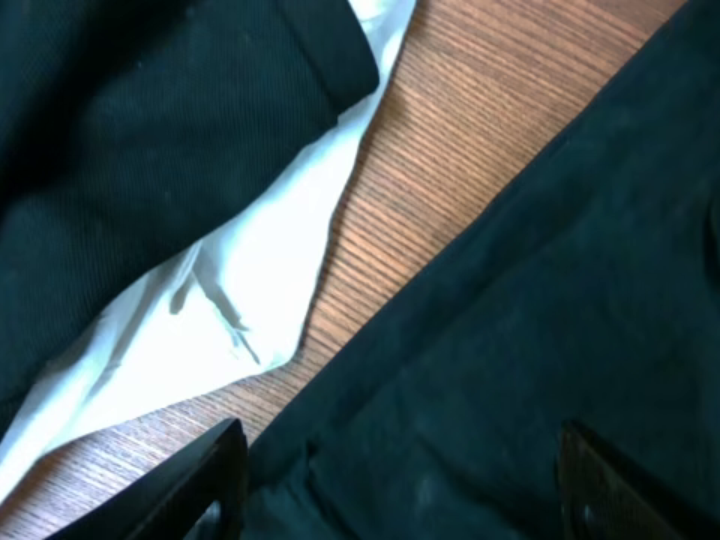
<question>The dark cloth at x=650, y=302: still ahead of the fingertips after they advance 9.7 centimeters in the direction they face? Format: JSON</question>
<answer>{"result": false}</answer>
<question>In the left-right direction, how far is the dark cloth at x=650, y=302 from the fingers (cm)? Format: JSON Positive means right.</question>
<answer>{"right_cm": 7.7}</answer>
